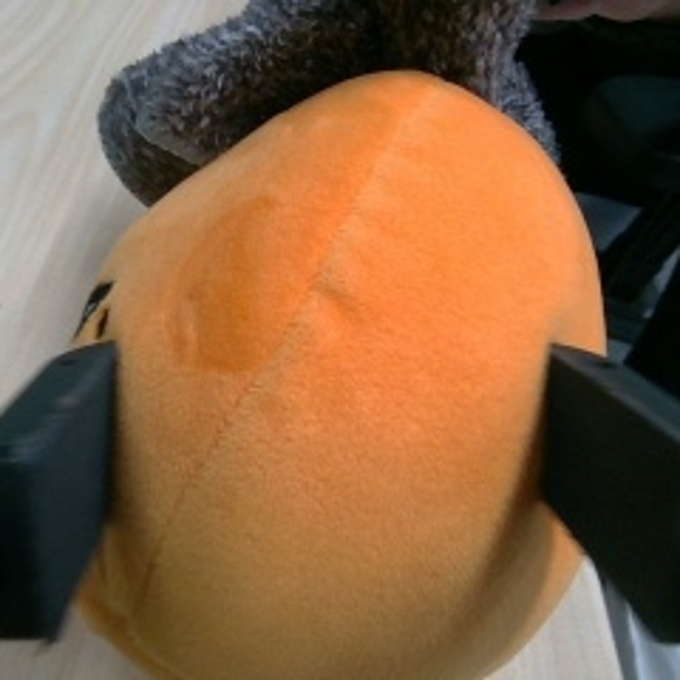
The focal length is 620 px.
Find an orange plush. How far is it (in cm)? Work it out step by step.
Location: (349, 284)
Edges: (120, 376), (542, 376)
Span in the image = 542 - 120 = 422 px
True span ≈ 6.1 cm
Depth = focal length * true span / span in the image = 620 * 6.1 / 422 = 9.0 cm
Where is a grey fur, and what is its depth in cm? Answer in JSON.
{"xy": [191, 97], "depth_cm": 14.8}
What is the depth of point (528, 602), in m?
0.094
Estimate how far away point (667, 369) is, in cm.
47.8
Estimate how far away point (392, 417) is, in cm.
8.0
